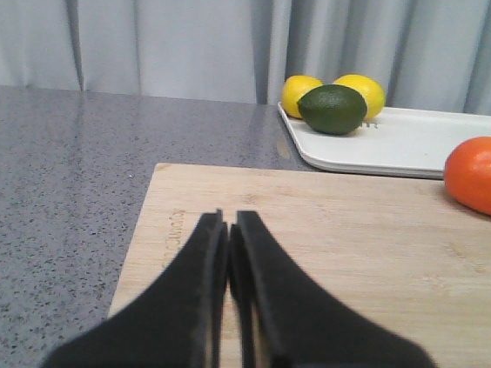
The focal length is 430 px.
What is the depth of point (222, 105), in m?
0.68
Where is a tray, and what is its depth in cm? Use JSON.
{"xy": [405, 142], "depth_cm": 56.0}
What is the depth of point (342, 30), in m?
0.72
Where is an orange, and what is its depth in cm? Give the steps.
Location: (474, 176)
Edge pixels: (474, 137), (474, 209)
Size in the image = 209 − 137 = 72 px
Real size ≈ 6.0 cm
Distance = focal length × real size / size in the image = 430 × 6.0 / 72 = 35.8 cm
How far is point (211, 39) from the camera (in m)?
0.67
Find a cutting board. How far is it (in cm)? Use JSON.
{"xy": [416, 261], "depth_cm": 27.4}
